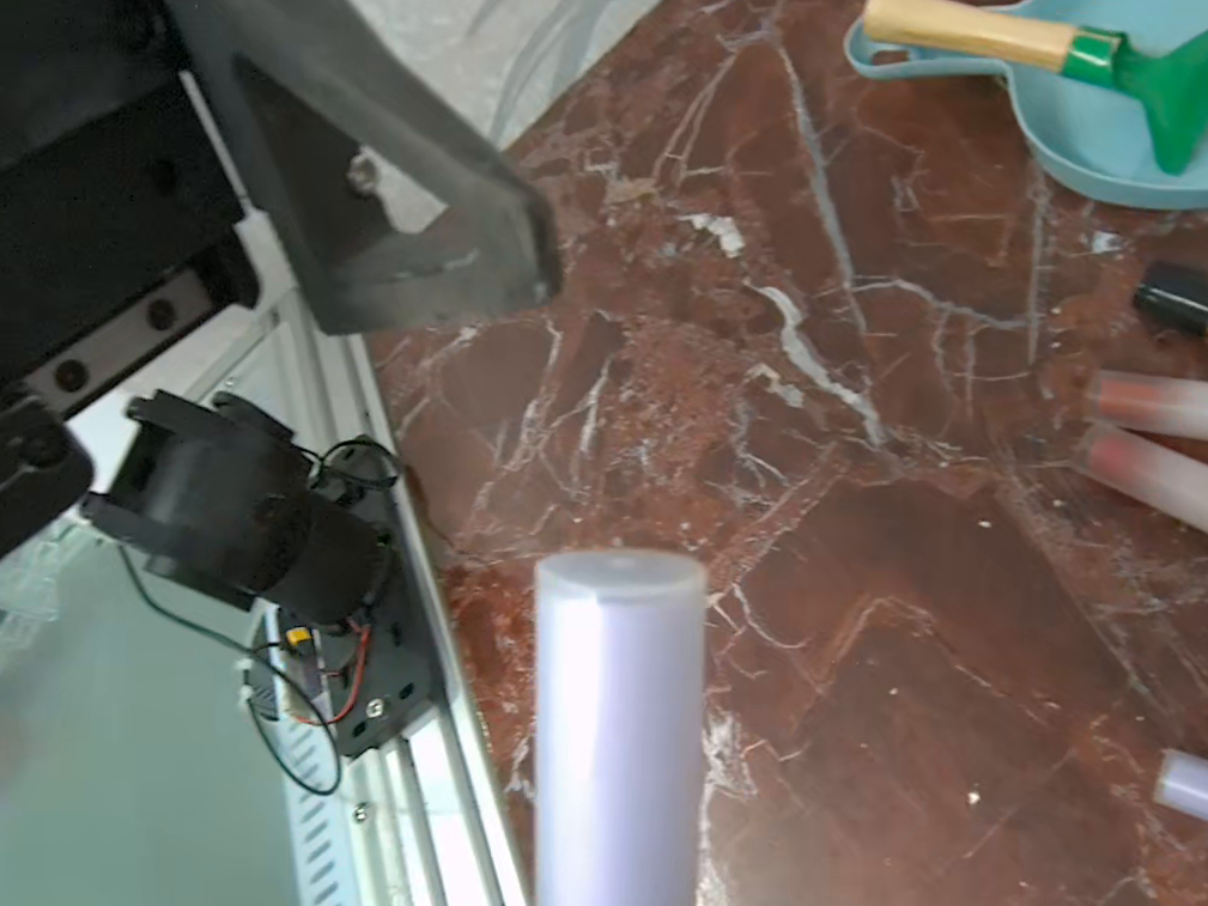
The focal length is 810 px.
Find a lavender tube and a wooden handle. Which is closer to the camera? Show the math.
Lavender tube: pixel (623, 603), depth ≈ 7.2 cm
Wooden handle: pixel (910, 19), depth ≈ 35.9 cm
Compare the depths: 7.2 < 35.9
Closer: lavender tube
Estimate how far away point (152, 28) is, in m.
0.130
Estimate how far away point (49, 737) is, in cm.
62.1
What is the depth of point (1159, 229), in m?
0.324
